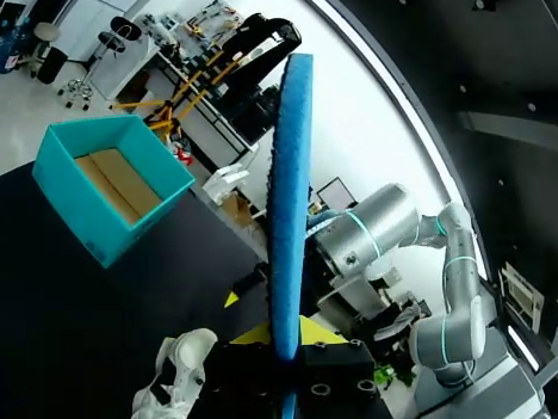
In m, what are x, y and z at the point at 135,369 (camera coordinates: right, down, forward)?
(-0.265, 0.283, 0.333)

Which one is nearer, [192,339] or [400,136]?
[192,339]

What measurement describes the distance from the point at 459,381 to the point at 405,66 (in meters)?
3.02

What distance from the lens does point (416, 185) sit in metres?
3.23

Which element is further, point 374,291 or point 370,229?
point 374,291

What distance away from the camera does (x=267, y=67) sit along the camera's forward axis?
6.544 feet

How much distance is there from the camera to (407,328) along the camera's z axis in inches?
91.95

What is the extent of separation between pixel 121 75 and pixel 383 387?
205.40 inches

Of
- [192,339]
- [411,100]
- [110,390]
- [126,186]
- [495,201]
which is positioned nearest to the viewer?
[110,390]

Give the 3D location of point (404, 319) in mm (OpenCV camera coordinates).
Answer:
(1344, 1171, 2278)

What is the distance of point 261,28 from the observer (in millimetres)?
1797

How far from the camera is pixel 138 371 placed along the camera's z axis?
0.34m

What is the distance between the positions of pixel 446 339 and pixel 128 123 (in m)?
1.01

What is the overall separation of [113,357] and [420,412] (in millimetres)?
811

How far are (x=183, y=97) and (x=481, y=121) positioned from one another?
11.507 feet

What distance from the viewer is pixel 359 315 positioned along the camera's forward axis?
13.145ft

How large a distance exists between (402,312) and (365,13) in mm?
3427

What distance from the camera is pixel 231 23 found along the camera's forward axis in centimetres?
256.1

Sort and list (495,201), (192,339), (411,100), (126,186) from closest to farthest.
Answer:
(192,339) < (126,186) < (411,100) < (495,201)

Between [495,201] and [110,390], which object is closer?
[110,390]

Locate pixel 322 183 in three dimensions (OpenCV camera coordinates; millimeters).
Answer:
(568, -346, 3259)

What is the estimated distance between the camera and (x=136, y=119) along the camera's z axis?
2.173 feet

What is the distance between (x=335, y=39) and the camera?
2.62 meters
